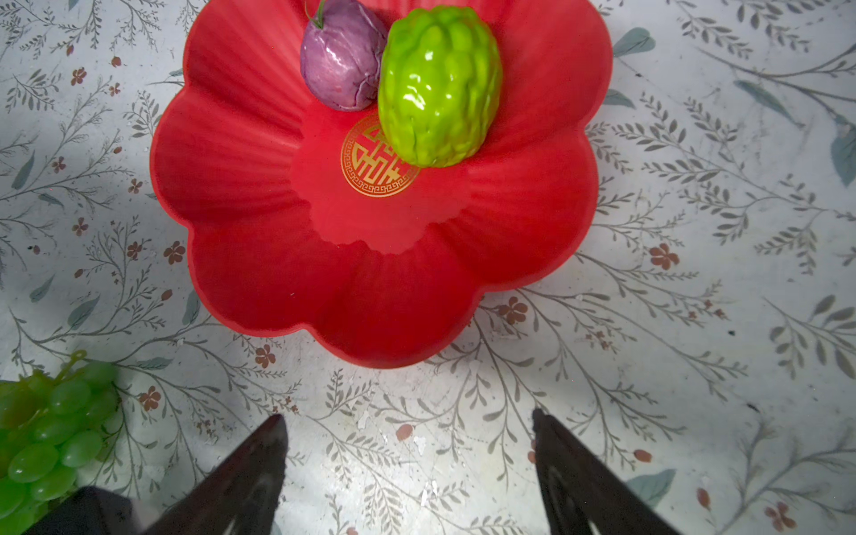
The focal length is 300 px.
Prompt: my fingertips and the petalled red plastic bowl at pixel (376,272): how far apart? Give it in metres. Number only.
Response: 0.109

Prompt: What's the planar correction from the current tool axis to the purple ball? Give it in metres.
Response: left 0.037, then up 0.113

Prompt: Work out how far the bumpy lime-green fruit is from the camera's viewpoint. Give it in metres. Number only.
Response: 0.137

Prompt: If the hand keeps moving straight where it points, how far until the fingertips are level with the purple ball? Give it in metres. Number only.
Response: 0.143

Prompt: Is it a move to the right to line the TCP up with the bumpy lime-green fruit? Return a boolean.
Response: true

